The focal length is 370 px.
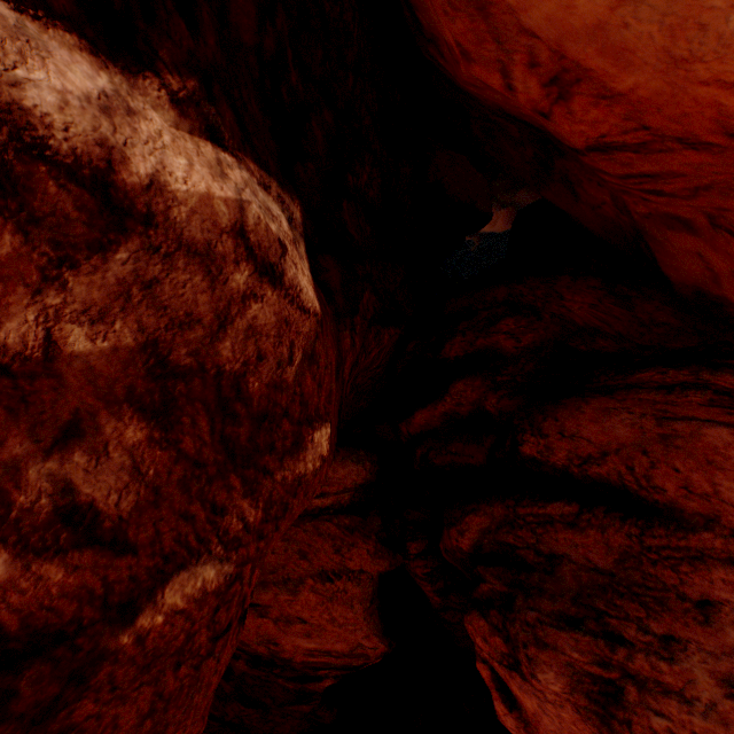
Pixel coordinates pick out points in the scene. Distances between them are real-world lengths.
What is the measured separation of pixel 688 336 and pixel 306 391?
617 centimetres

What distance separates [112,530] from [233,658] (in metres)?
10.4

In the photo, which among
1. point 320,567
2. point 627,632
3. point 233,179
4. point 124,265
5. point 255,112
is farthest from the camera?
point 320,567

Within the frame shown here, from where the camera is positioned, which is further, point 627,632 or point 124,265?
point 627,632

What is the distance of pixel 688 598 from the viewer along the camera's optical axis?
477 cm

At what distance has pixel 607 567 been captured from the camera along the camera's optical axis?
209 inches

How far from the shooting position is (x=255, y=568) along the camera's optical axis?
14.6 ft

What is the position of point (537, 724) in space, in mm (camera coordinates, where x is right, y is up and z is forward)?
(2688, -5639, 5793)

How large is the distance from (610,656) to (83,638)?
602 cm

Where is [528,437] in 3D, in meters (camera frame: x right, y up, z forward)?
(2.73, -1.20, 6.22)

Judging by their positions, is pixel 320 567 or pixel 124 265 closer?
pixel 124 265

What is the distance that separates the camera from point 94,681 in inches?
103

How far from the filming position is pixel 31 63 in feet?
7.23

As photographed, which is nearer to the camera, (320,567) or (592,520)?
(592,520)

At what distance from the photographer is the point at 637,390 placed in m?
5.71

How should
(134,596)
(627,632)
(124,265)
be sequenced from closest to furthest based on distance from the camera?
1. (124,265)
2. (134,596)
3. (627,632)

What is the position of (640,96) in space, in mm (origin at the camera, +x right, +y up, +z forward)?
(2467, 2436, 3311)

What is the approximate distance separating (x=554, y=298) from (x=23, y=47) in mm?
7560

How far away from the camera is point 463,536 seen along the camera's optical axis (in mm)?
6895

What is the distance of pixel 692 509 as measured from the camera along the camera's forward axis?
16.2 feet

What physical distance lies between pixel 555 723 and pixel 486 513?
2.94 metres

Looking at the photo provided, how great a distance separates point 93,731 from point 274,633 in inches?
311

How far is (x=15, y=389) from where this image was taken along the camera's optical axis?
2.05 meters
